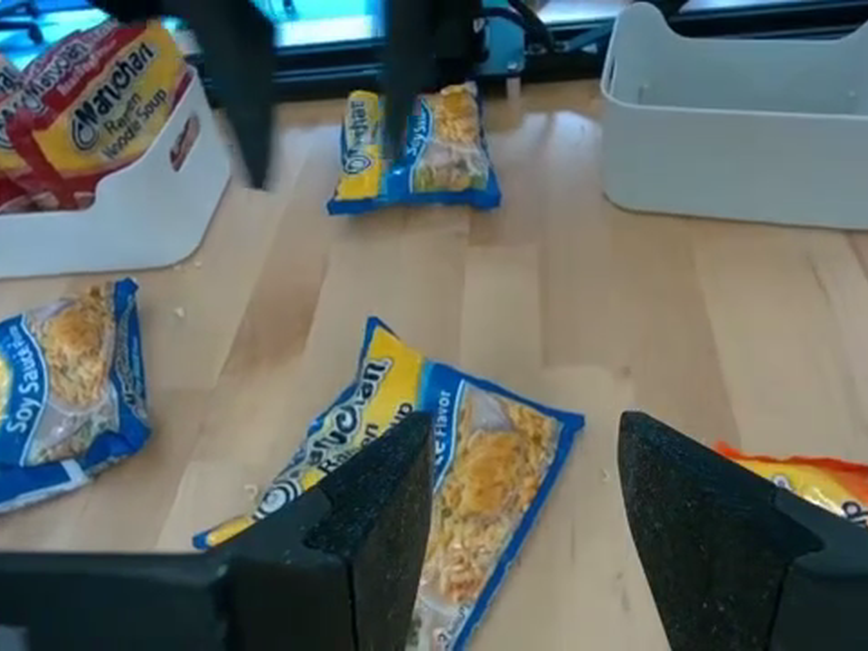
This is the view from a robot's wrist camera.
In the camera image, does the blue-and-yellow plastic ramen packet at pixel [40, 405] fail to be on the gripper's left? No
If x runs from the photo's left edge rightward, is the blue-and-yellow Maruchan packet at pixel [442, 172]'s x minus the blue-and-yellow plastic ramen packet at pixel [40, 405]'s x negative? No
